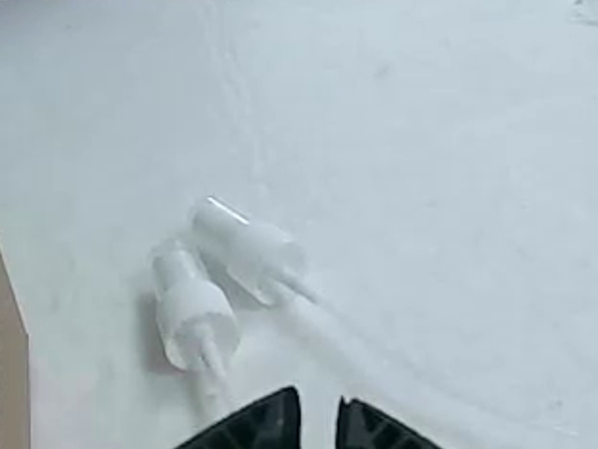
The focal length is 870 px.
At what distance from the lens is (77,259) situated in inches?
13.09

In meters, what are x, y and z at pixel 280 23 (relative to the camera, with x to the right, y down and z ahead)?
(-0.009, -0.103, 0.456)

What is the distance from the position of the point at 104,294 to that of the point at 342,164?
4.53 inches

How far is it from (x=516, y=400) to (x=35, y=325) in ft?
0.55

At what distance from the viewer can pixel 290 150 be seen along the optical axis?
1.240ft

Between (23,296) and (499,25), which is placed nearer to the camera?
(23,296)

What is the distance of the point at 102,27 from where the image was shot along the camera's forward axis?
1.496ft

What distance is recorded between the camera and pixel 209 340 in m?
0.28

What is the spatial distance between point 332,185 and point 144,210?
7.7 centimetres

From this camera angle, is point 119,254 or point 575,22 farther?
point 575,22

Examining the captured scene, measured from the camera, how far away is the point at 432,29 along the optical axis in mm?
447

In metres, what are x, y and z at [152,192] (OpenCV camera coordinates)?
(-0.060, -0.013, 0.360)

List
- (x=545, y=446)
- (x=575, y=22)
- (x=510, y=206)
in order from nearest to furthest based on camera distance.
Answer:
(x=545, y=446) < (x=510, y=206) < (x=575, y=22)

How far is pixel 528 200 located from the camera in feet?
1.15

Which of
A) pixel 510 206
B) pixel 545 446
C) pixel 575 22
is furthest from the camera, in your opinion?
pixel 575 22

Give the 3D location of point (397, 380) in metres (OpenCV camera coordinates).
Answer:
(0.033, 0.052, 0.285)

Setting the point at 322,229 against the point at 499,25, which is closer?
the point at 322,229

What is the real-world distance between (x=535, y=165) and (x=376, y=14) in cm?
14.0

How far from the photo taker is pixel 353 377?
286 mm

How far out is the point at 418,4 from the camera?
467 millimetres

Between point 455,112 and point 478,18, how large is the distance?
8.5 centimetres

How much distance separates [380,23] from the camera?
17.85 inches

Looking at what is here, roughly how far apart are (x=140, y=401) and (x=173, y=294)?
0.04 m
